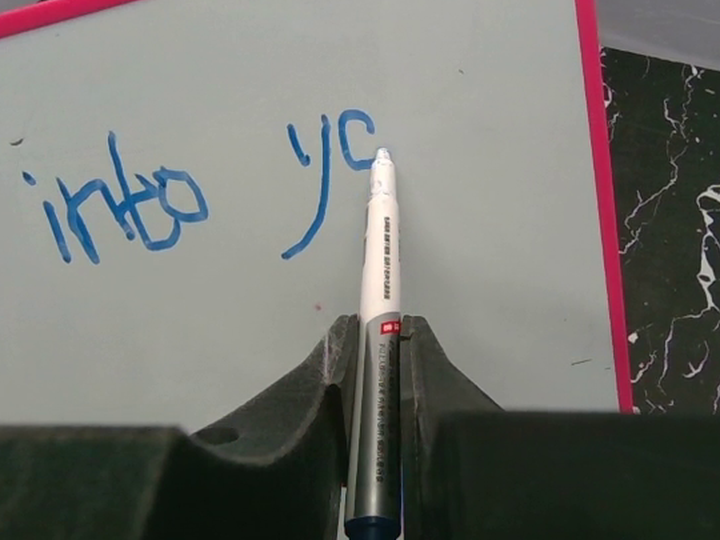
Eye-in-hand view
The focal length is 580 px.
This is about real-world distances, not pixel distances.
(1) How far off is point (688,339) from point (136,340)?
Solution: Roughly 12.1 in in a straight line.
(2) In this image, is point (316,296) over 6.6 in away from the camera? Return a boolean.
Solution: True
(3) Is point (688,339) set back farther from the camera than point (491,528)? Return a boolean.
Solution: True
